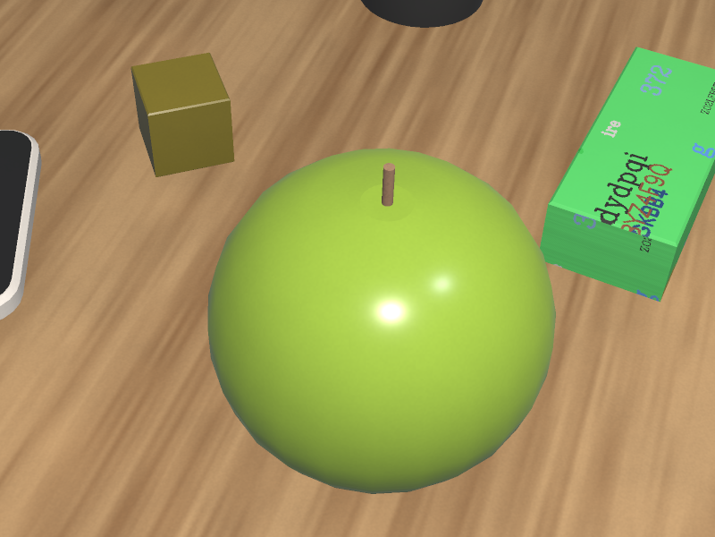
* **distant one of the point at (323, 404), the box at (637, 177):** the box at (637, 177)
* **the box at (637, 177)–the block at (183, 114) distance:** 13.6 cm
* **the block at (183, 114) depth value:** 36.0 cm
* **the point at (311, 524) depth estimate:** 28.9 cm
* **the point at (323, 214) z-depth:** 25.7 cm
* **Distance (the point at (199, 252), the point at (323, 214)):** 10.3 cm
